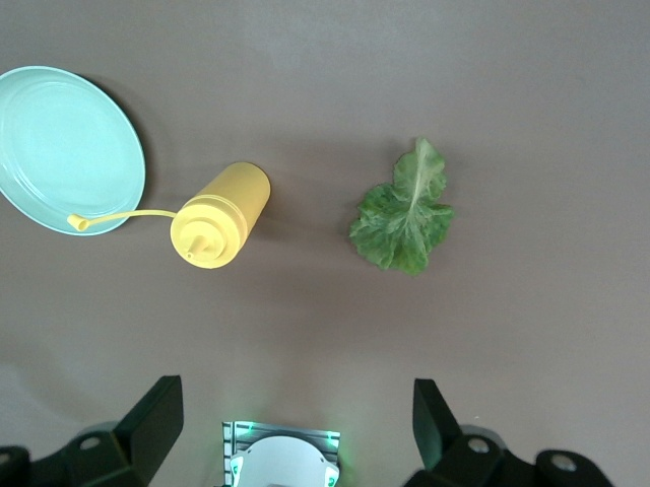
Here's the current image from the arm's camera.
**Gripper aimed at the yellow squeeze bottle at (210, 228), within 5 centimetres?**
No.

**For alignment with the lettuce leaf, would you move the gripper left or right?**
Right.

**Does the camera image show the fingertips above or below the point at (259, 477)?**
Above.

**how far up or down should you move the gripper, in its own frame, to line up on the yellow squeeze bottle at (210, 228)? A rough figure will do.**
Up 5 centimetres.

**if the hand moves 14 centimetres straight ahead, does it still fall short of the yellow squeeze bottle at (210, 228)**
Yes.

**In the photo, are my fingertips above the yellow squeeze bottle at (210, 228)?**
No.

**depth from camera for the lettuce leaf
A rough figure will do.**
~48 centimetres.

